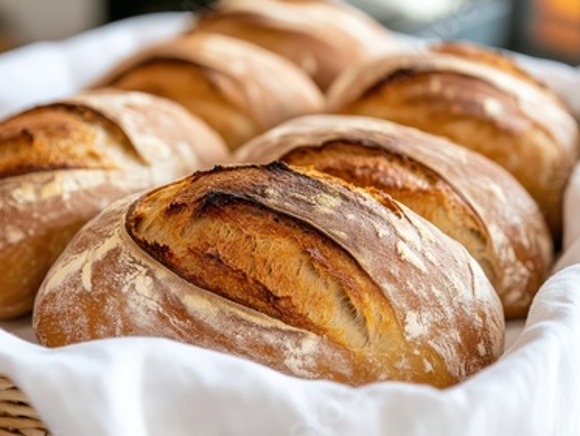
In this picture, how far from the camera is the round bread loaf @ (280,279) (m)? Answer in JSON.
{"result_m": 0.734}
